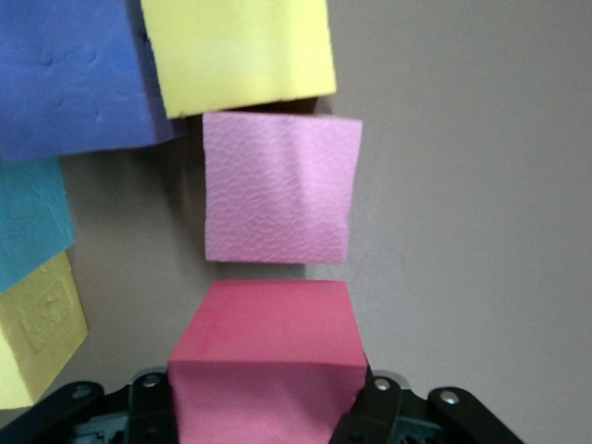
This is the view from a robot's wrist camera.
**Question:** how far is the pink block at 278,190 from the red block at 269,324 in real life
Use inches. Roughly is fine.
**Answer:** 2

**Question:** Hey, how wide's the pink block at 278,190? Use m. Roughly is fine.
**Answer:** 0.06

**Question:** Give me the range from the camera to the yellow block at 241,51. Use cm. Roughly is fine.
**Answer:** 13

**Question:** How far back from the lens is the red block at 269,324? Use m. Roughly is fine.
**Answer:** 0.13

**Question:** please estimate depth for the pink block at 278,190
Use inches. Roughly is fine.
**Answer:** 6

